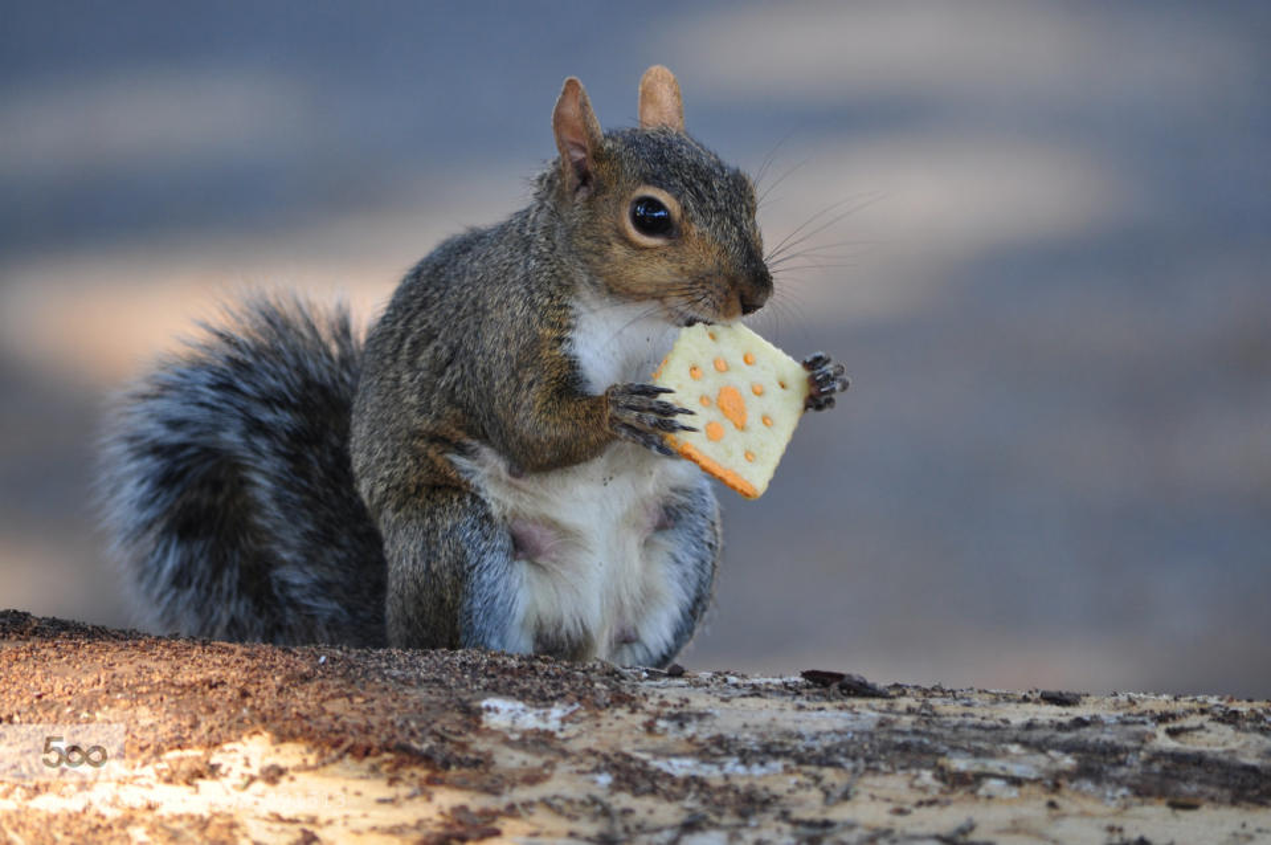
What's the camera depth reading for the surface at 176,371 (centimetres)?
81.8
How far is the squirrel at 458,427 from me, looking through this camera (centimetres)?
71.0
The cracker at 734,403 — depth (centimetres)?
67.3
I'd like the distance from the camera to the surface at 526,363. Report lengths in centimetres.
68.6
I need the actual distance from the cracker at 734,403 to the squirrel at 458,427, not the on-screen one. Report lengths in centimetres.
9.2
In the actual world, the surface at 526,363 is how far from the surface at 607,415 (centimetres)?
3.7
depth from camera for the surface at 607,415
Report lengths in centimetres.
66.3
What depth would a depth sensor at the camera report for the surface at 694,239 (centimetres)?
66.8
